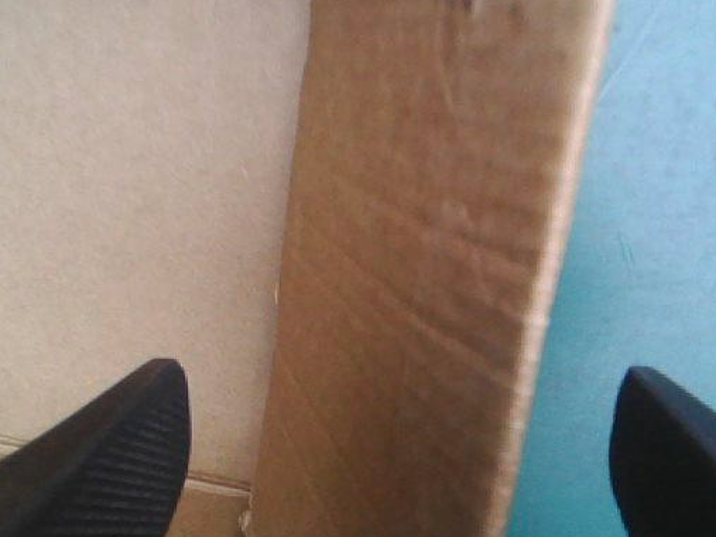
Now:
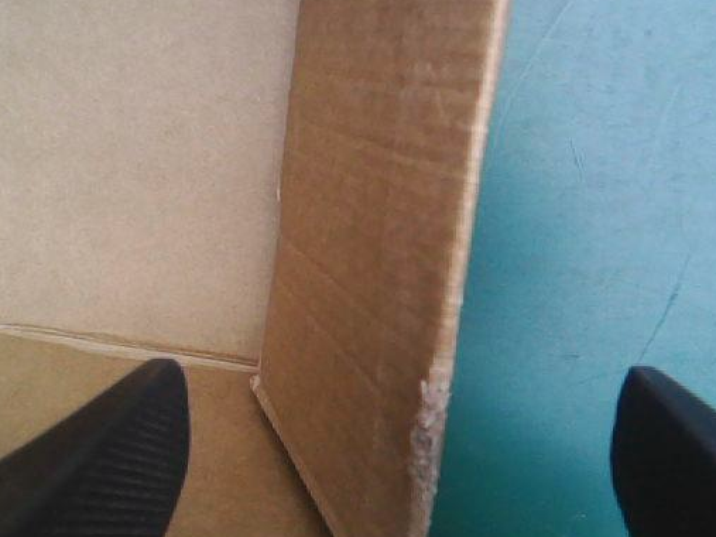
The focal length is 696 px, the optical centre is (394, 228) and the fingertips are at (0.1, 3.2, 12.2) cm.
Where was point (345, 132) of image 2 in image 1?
[351, 256]
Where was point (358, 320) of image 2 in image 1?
[362, 516]
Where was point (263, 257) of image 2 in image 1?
[251, 363]
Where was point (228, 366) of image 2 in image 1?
[205, 488]
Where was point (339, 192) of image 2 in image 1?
[343, 333]
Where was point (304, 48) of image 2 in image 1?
[305, 129]
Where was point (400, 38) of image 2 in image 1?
[424, 158]
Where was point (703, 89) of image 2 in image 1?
out of view
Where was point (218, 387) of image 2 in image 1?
[192, 521]
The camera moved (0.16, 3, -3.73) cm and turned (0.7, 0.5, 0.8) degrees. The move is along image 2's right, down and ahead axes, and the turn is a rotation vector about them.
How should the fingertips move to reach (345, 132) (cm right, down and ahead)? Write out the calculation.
Match in image 1: (351, 256)
Lens distortion: small
Corrected for the turn = (351, 256) rotated by (-0.7, -0.5, -0.8) degrees = (345, 265)
Parallax in y = 265 − 132 = 133 px
Pixels from centre = 265 − 228 = 37 px
Depth = (focal length × move down − pixels from centre × move ahead) / parallax = (696 × 3 − 37 × (-3.73)) / 133 = (2088 − (-138.01)) / 133 = 2226.01 / 133 = 16.7 cm
Right of the camera = (x − centre x) × depth / focal length = (345 − 394) × 16.7 / 696 = -1.2 cm
Down from the camera = (y − centre y) × depth / focal length = (132 − 228) × 16.7 / 696 = -2.3 cm
From the fingertips = (right, down, depth) − fingertips = (-1.2, -2.3, 16.7) − (0.1, 3.2, 12.2) = (-1.3, -5.5, 4.5) cm
Between the fingers? no
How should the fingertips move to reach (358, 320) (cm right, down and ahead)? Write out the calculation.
Match in image 1: (362, 516)
Lens distortion: small
Corrected for the turn = (362, 516) rotated by (-0.7, -0.5, -0.8) degrees = (360, 527)
Parallax in y = 527 − 320 = 207 px
Pixels from centre = 527 − 228 = 299 px
Depth = (focal length × move down − pixels from centre × move ahead) / parallax = (696 × 3 − 299 × (-3.73)) / 207 = (2088 − (-1115.27)) / 207 = 3203.27 / 207 = 15.5 cm
Right of the camera = (x − centre x) × depth / focal length = (358 − 394) × 15.5 / 696 = -0.8 cm
Down from the camera = (y − centre y) × depth / focal length = (320 − 228) × 15.5 / 696 = 2.0 cm
From the fingertips = (right, down, depth) − fingertips = (-0.8, 2.0, 15.5) − (0.1, 3.2, 12.2) = (-0.9, -1.2, 3.3) cm
Between the fingers? no
